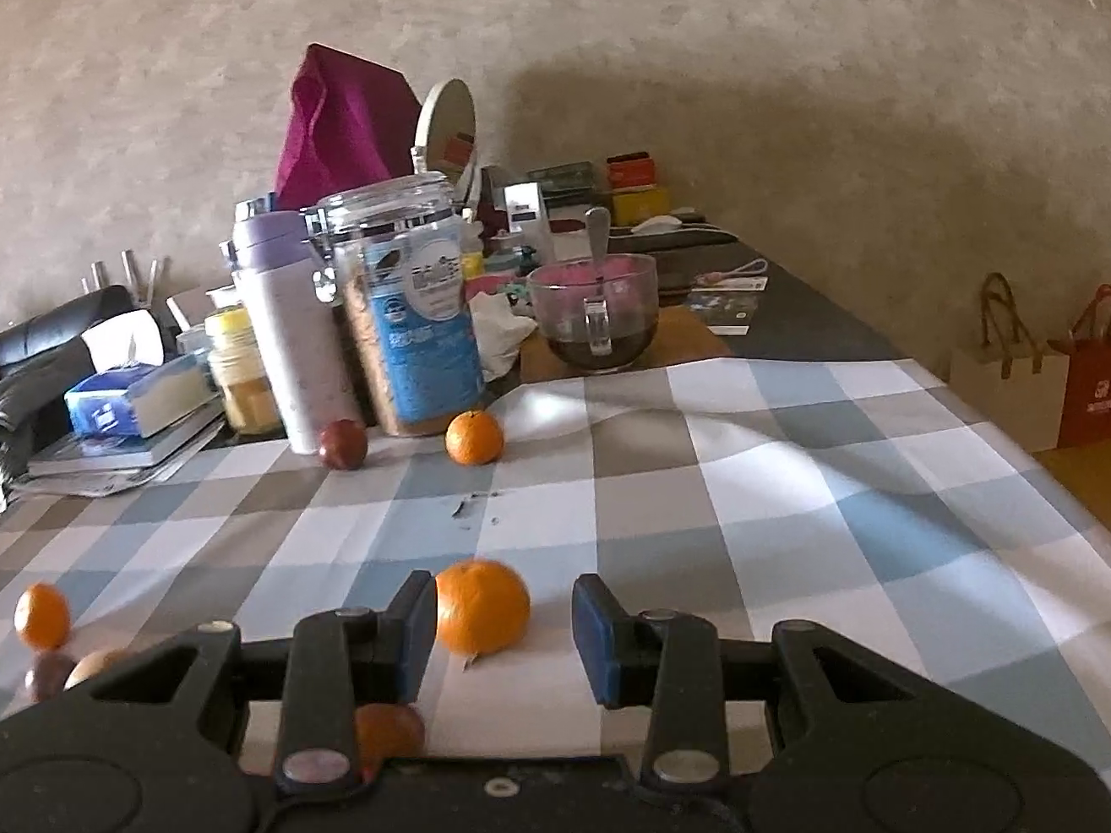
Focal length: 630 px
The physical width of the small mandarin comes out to 3.9 cm.
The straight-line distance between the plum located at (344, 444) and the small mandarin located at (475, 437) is 9.8 cm.
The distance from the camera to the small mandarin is 40.7 cm.
